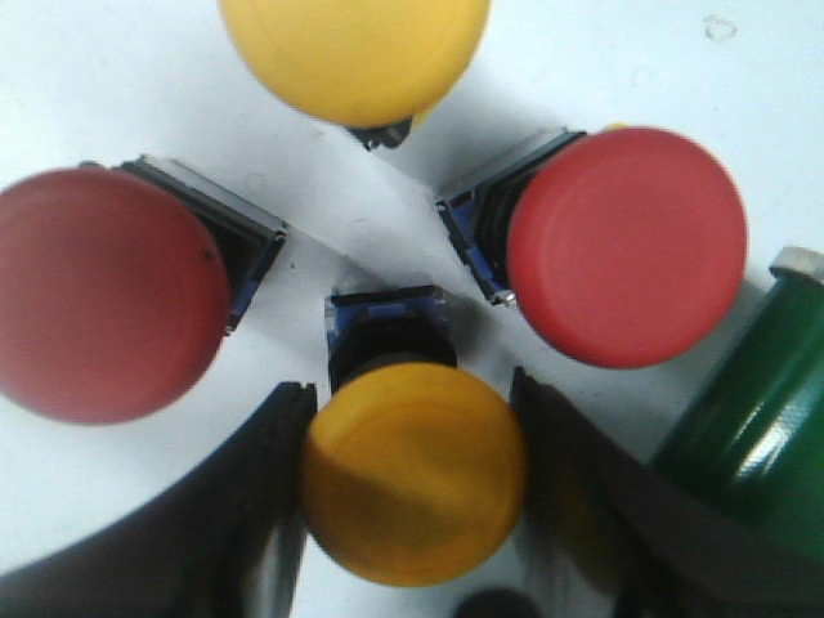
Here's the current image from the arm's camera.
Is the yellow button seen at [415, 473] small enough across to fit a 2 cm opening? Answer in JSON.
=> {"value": false}
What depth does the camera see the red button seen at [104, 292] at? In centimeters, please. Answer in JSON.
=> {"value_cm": 9.1}
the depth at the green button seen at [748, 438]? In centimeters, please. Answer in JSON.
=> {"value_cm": 11.6}
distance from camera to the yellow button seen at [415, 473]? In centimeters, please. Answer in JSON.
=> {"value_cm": 10.2}
